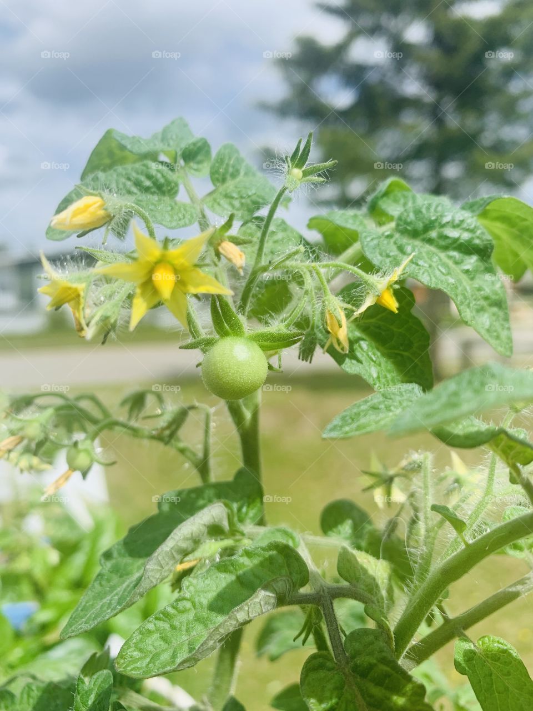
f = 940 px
Prompt: Any idea how far the green leaf at (212, 609) is from the yellow flower bud at (83, 215)?
a: 3 in
b: 1 in
Response: a: 3 in

Prompt: From end to end, how long is the yellow tomato flower at (165, 275)? A rough figure will do.
Response: 1 in

Prompt: Guess how far the green leaf at (212, 609) is from the lens.
a: 6 in
b: 12 in
c: 24 in
Response: a: 6 in

Prompt: How far from the camera would you say the unripe tomato at (234, 368) is?
a: 3 in
b: 7 in
Response: b: 7 in

